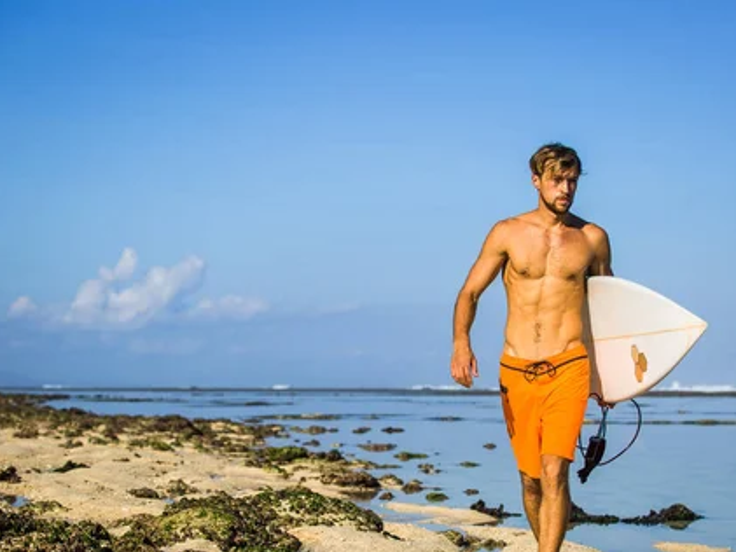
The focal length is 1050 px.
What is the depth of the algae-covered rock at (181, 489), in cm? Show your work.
Edge pixels: (168, 495), (196, 488)
True size ≈ 31.9 cm
Size in pixels = √((196 - 168)² + (495 - 488)²) = 29 px
Depth = focal length · true size / size in pixels = 1050 · 31.9 / 29 = 1155.0 cm
